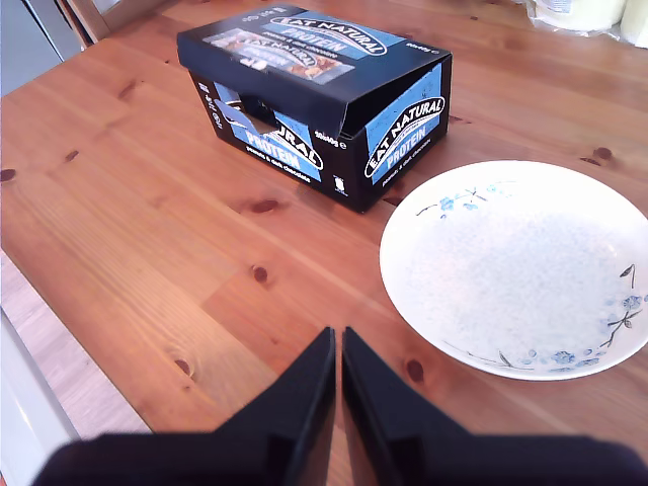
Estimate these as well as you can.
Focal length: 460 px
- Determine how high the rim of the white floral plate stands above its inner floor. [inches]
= 1.2
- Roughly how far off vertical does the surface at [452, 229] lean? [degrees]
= 80
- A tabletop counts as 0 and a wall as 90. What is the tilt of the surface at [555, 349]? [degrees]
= 11
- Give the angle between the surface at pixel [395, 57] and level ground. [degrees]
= 11
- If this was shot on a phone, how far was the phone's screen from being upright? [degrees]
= 49
